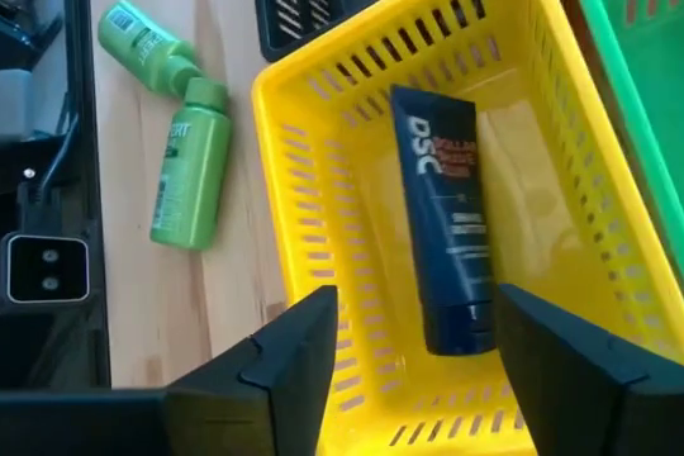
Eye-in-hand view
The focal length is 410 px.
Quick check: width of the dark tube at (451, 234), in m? approx. 0.029 meters
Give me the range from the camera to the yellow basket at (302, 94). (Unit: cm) approx. 17.1 centimeters
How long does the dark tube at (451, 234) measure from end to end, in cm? approx. 10.1 centimeters
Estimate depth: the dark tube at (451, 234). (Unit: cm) approx. 15.1 centimeters
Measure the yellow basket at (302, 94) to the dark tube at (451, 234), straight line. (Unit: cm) approx. 8.6 centimeters
